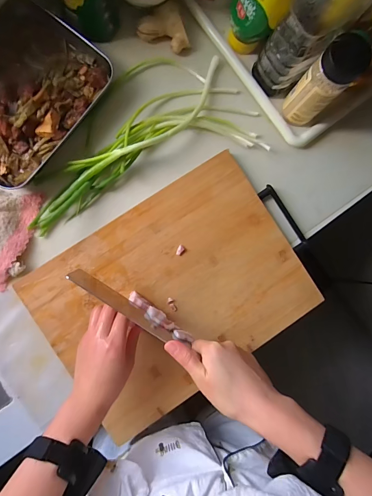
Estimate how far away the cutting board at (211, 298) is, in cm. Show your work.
Edges: (65, 367), (278, 224)
Real size ≈ 40.5 cm
Size in the image = √((278 - 65)² + (367 - 224)²) = 257 px
Focal length ≈ 320 px
Distance from the camera = focal length · real size / size in the image = 320 · 40.5 / 257 = 50.4 cm
